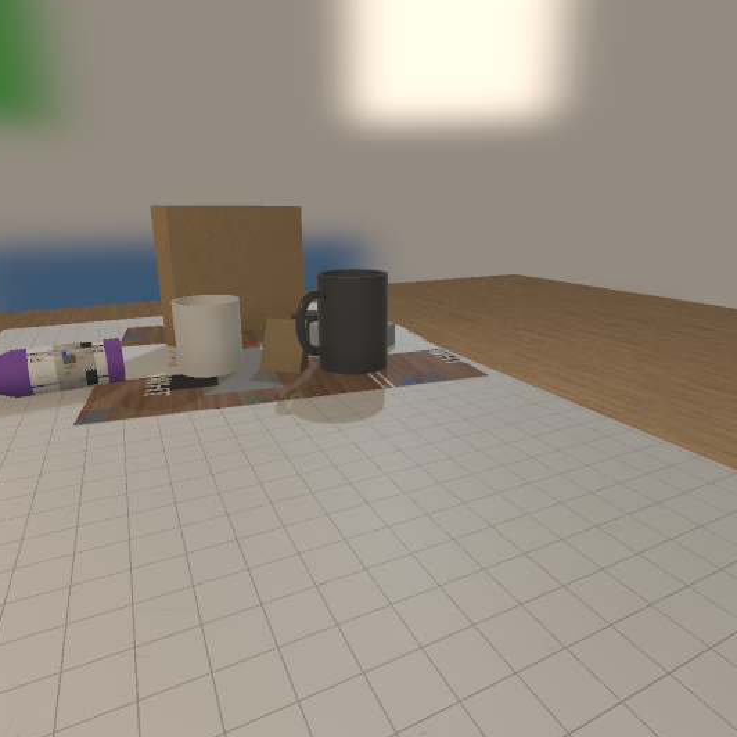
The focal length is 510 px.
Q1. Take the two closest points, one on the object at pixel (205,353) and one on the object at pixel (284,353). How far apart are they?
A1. 2 cm

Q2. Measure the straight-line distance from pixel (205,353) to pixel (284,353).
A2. 8 cm

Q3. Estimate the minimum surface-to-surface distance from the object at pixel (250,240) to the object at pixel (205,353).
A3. 4 cm

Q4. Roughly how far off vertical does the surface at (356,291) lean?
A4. 0 degrees

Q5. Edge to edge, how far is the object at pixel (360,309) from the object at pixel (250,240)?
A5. 19 cm

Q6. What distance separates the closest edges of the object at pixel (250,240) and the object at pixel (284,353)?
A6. 14 cm

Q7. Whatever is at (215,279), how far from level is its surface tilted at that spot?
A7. 90 degrees

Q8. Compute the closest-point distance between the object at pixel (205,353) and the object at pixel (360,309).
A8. 7 cm

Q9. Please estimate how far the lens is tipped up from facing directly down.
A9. 72 degrees

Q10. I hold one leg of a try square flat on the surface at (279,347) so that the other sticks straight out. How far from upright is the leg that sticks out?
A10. 65 degrees

